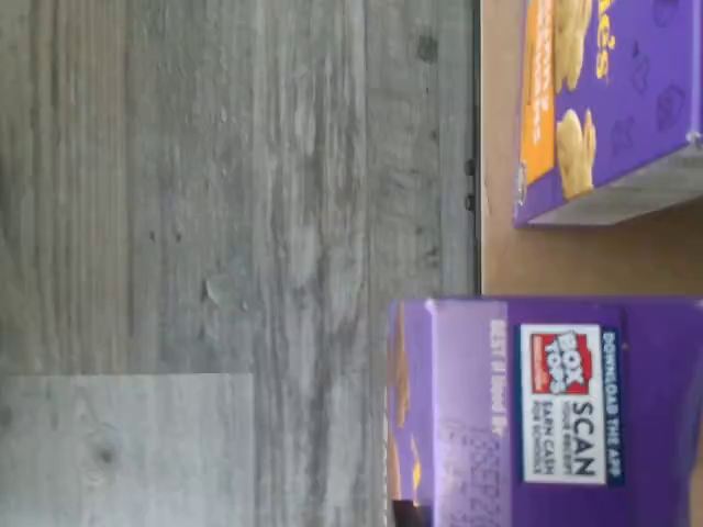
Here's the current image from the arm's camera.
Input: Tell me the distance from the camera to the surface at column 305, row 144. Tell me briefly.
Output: The surface at column 305, row 144 sits about 43.1 cm away.
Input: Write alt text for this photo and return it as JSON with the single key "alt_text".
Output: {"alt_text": "Two purple snack boxes, one with a Box Tops label, at the right of a grey wood-look surface."}
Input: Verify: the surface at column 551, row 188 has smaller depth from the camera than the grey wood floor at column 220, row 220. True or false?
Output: true
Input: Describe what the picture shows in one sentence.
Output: Two purple snack boxes, partly cut off by the frame, appear on the right with a tan surface beneath the upper one, while grey wood-look planks fill the left side.
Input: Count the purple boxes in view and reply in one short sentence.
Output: There are two purple boxes in view.
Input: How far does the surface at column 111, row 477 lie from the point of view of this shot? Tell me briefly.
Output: I'd say 42.6 cm.
